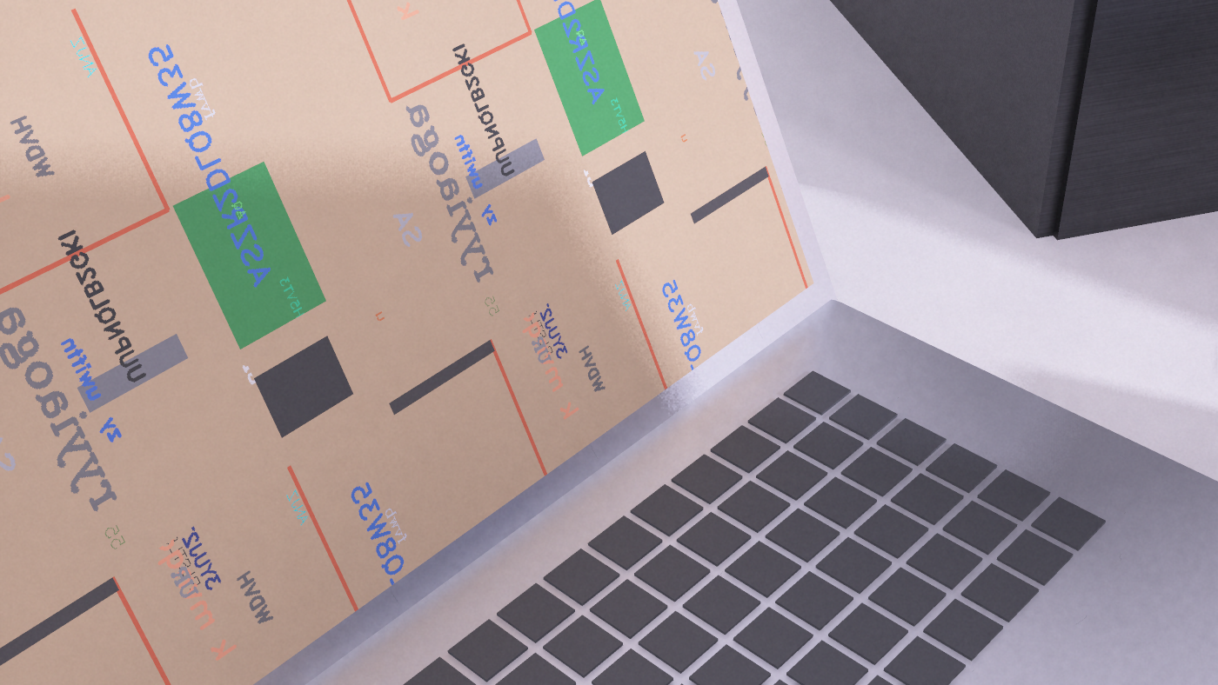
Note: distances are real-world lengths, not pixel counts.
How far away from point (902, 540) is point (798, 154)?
0.816 ft

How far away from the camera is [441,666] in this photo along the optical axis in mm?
439

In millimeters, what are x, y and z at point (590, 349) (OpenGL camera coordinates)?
(-6, -2, -500)

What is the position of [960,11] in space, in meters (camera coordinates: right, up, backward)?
(0.145, 0.137, -0.651)

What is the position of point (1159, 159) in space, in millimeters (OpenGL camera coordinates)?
(213, 71, -608)

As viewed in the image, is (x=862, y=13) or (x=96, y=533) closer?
(x=96, y=533)

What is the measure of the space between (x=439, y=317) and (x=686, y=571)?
10.5cm

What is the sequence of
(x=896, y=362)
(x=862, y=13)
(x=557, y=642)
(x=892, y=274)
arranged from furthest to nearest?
(x=862, y=13) → (x=892, y=274) → (x=896, y=362) → (x=557, y=642)

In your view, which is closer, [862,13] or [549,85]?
[549,85]

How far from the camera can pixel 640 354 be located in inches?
20.22

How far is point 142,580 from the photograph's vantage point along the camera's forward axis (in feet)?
1.331

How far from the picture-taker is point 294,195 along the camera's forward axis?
43.2 cm

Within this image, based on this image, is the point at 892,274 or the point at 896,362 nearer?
the point at 896,362

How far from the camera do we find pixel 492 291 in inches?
18.72

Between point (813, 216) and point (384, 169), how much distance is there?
0.784ft

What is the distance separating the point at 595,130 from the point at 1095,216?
228mm

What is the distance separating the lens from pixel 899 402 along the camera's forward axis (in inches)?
20.68

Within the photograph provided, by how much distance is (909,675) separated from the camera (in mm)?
432

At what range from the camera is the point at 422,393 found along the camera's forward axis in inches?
18.10

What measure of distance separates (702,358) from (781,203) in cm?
6.6

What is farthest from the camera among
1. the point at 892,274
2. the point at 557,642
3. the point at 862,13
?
the point at 862,13

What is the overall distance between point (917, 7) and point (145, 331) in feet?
1.347

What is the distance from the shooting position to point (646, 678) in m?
0.434
